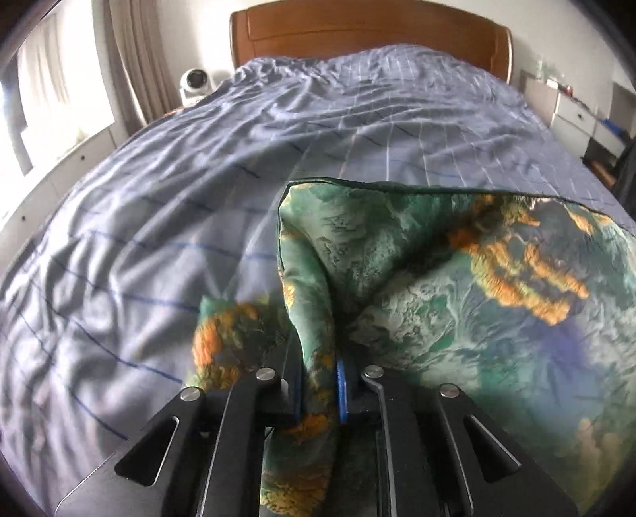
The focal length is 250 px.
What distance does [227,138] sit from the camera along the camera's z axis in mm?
336

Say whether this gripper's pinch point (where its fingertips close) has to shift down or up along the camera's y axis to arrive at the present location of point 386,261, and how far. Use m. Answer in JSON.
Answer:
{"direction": "up", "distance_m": 0.036}

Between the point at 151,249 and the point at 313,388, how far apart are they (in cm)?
17.4

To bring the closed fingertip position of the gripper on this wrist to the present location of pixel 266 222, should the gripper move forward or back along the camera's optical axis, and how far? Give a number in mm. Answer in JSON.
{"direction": "forward", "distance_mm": 59}

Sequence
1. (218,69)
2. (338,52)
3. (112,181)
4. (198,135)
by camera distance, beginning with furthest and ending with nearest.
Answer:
(218,69) > (338,52) > (198,135) > (112,181)

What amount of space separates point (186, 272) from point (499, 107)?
120.8cm

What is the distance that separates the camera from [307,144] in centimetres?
25.1

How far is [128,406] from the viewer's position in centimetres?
9.6

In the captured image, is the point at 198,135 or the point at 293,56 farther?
the point at 293,56

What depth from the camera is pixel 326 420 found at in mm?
72

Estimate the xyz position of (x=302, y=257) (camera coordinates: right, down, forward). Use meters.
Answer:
(-0.007, -0.003, 0.115)

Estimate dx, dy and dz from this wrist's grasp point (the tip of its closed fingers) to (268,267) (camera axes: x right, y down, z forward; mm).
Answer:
(-31, -33, 30)

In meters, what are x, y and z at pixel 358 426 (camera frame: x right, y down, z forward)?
(0.013, 0.049, 0.062)

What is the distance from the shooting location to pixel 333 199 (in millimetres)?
121

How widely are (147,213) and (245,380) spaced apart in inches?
7.95

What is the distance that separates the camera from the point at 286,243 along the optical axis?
12.3cm

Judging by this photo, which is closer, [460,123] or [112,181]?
[112,181]

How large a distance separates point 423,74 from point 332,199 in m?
1.139

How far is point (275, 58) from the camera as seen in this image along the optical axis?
0.970 metres

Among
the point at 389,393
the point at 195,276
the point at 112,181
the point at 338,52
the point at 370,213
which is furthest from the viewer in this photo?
the point at 338,52

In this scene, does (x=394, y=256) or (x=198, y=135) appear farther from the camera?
(x=198, y=135)

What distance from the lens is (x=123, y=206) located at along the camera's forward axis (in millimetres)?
194

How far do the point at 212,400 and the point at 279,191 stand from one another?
18.2 cm

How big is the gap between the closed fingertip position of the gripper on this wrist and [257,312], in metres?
0.033

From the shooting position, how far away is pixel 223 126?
40.6 centimetres

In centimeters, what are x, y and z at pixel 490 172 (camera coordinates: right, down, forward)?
(22.9, -12.0, 25.1)

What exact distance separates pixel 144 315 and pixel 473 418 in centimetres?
18.7
